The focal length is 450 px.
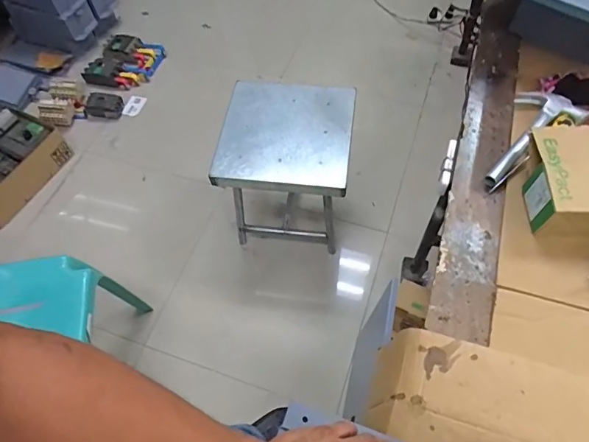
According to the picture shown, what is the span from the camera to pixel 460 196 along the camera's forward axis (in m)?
0.777

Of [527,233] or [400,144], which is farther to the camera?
[400,144]

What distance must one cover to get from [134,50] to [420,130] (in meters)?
1.382

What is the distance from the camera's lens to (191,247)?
1.749m

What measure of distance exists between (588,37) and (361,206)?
79.2 centimetres

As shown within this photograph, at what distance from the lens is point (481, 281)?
699 millimetres

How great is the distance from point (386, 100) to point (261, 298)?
3.073ft

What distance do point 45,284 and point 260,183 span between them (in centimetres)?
55.5

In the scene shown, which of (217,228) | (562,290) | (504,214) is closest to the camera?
(562,290)

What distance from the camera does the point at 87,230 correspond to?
174.3 cm

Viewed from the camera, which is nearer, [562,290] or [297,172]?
[562,290]

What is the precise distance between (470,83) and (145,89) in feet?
5.345

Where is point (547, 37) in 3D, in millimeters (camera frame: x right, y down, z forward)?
(556, -404, 979)

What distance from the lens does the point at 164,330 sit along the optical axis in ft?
4.728

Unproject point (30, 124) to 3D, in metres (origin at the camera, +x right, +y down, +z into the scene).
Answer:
(-1.041, -0.382, 1.756)

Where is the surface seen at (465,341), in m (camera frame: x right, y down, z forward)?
(0.250, 0.176, 0.650)

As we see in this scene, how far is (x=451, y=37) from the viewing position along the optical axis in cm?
192.5

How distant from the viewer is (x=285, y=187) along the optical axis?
3.747ft

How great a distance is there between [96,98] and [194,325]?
1.098m

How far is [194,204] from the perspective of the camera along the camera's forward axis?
5.616 ft

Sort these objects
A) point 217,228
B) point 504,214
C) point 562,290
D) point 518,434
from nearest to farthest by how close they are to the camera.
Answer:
point 518,434 → point 562,290 → point 504,214 → point 217,228

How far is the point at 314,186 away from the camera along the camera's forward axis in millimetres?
1134

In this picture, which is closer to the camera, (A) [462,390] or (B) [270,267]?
(A) [462,390]
